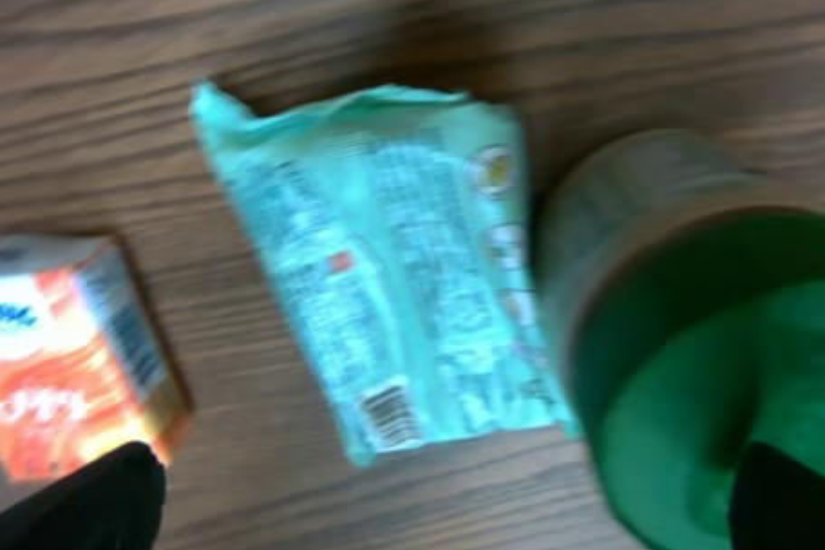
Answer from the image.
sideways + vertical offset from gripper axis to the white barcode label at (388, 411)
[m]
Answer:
0.014 metres to the left, 0.045 metres down
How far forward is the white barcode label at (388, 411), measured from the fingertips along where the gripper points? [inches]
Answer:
approx. 2.7 inches
